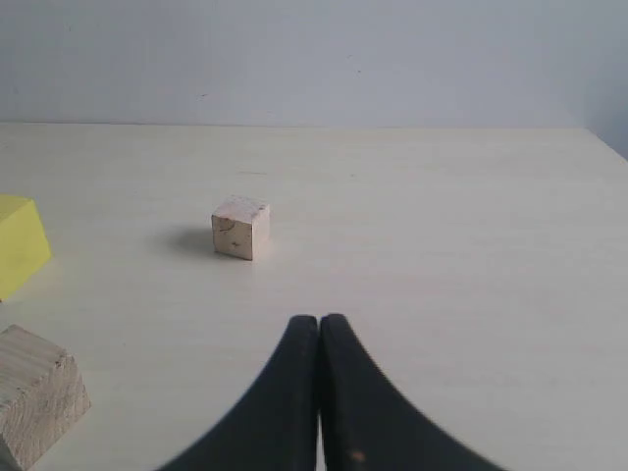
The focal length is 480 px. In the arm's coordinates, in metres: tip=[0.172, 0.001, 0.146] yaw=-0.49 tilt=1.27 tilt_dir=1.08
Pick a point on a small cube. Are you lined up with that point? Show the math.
Small cube: pixel (240, 221)
Spot straight below the gripper: below the image
Gap right in the image ≈ -0.057 m
Gap up in the image ≈ 0.253 m
Image right, in the arm's axes = (cos(yaw), sin(yaw)) = (cos(-0.49), sin(-0.49)) = (0.882, -0.471)
Image up, in the arm's axes = (-sin(yaw), cos(yaw)) = (0.471, 0.882)
Move = gap right · image right + gap up · image up = -0.057 · (0.882, -0.471) + 0.253 · (0.471, 0.882) = (0.069, 0.250) m
New position = tip + move = (0.172, 0.001) + (0.069, 0.250) = (0.241, 0.251) m
Length of the move = √(0.069² + 0.250²) = 0.259 m
Lined up (within 0.02 m)? 0.259 ≥ 0.02, so no
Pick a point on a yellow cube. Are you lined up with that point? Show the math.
Yellow cube: pixel (25, 249)
Spot straight below the gripper: below the image
Gap right in the image ≈ -0.230 m
Gap up in the image ≈ 0.227 m
Image right, in the arm's axes = (cos(yaw), sin(yaw)) = (cos(-0.49), sin(-0.49)) = (0.882, -0.471)
Image up, in the arm's axes = (-sin(yaw), cos(yaw)) = (0.471, 0.882)
Move = gap right · image right + gap up · image up = -0.230 · (0.882, -0.471) + 0.227 · (0.471, 0.882) = (-0.096, 0.309) m
New position = tip + move = (0.172, 0.001) + (-0.096, 0.309) = (0.076, 0.310) m
Length of the move = √((-0.096)² + 0.309²) = 0.324 m
Lined up (within 0.02 m)? 0.324 ≥ 0.02, so no
